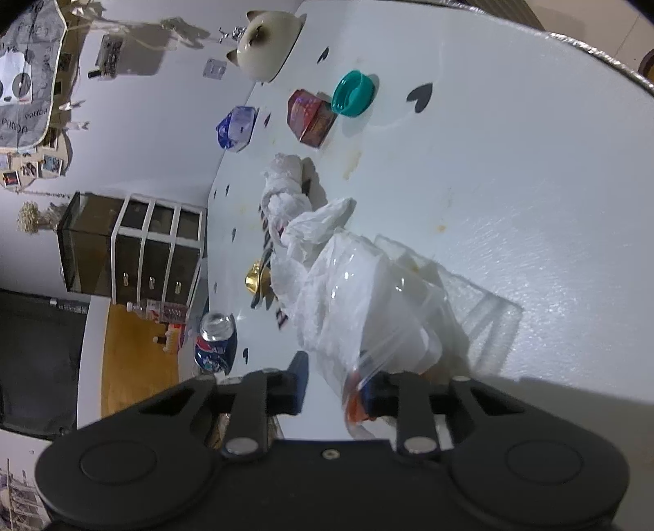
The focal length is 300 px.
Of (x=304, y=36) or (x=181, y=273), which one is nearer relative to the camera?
(x=304, y=36)

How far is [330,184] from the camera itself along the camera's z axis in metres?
0.28

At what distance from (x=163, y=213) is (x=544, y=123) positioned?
1.01 metres

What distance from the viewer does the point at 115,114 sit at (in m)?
0.60

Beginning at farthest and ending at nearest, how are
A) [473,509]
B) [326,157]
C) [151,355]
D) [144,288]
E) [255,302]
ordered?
[151,355] → [144,288] → [255,302] → [326,157] → [473,509]

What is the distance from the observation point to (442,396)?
85mm

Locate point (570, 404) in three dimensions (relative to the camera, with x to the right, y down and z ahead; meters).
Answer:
(0.102, 0.052, 0.094)

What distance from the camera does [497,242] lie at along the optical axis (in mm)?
138

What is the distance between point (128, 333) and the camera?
1.06m

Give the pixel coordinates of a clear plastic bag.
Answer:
[384, 311]

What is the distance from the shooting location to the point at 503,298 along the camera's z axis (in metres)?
0.13

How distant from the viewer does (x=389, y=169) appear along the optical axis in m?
0.21

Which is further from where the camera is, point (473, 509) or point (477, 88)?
point (477, 88)

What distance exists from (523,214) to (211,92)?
2.810ft

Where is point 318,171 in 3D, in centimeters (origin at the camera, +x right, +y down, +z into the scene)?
(-1.6, -12.0, 30.9)

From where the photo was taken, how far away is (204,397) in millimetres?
77

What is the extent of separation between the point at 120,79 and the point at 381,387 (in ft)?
3.08

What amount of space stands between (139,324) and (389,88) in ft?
4.26
